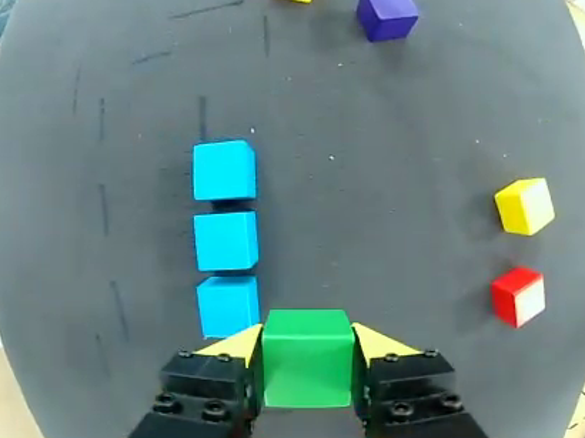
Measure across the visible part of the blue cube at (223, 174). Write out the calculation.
Actual size ≈ 3.1 cm
Opposite edges: (222, 142), (225, 199)
Size in pixels = √((225 - 222)² + (199 - 142)²) = 57 px
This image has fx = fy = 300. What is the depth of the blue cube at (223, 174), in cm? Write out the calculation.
Distance = focal length · actual size / size in pixels = 300 · 3.1 / 57 = 16.3 cm
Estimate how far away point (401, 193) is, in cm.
18.5
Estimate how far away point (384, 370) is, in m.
0.07
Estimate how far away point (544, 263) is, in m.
0.19
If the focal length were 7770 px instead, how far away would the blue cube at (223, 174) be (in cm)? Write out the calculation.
Distance = focal length · actual size / size in pixels = 7770 · 3.1 / 57 = 422.6 cm
